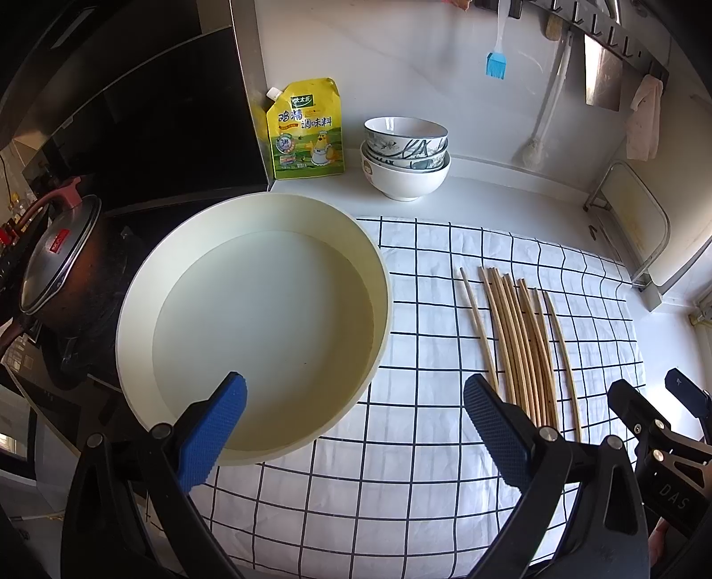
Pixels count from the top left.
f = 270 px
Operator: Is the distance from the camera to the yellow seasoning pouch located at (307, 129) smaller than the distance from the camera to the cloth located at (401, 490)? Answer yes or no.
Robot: no
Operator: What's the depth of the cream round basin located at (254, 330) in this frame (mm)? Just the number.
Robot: 269
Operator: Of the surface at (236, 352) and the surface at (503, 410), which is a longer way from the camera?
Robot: surface at (236, 352)
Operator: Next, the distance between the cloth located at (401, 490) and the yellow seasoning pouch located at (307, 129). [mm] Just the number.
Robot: 509
